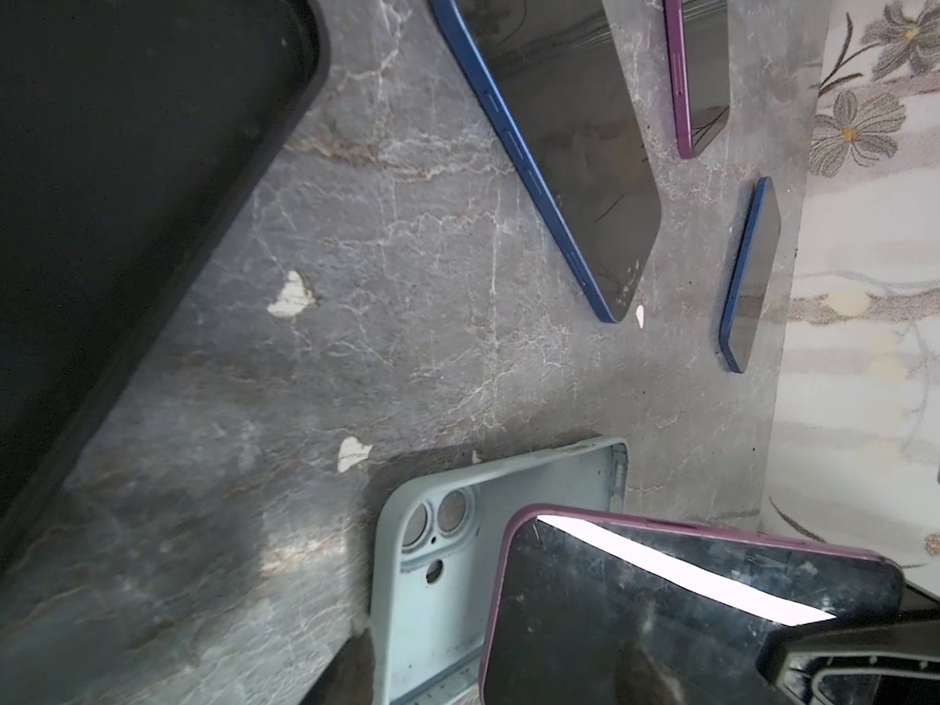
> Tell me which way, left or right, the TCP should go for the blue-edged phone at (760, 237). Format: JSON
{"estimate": "right"}
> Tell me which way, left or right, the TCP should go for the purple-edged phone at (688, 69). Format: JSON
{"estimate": "right"}
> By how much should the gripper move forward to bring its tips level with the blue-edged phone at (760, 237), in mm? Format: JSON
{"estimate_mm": 329}
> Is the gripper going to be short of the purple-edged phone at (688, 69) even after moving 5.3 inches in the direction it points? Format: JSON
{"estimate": true}
